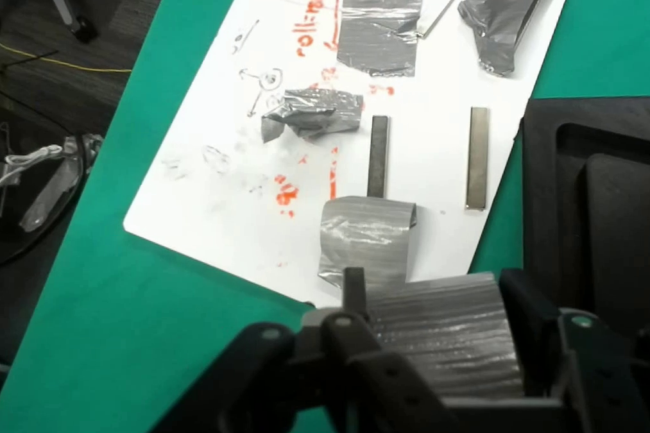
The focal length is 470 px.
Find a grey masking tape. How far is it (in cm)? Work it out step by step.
Pixel: (379, 21)
Opposite edges: (340, 32), (417, 40)
Apparent span = sqrt((417 - 340)^2 + (40 - 32)^2) = 77 px
Actual span ≈ 4.8 cm
Distance from the camera = focal length * actual span / apparent span = 470 * 4.8 / 77 = 29.3 cm
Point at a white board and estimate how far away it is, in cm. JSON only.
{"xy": [233, 194], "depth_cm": 28.1}
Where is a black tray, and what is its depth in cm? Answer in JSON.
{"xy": [641, 162], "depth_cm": 22.9}
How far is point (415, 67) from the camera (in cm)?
27.6
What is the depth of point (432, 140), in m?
0.26
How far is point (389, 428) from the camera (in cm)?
8.2
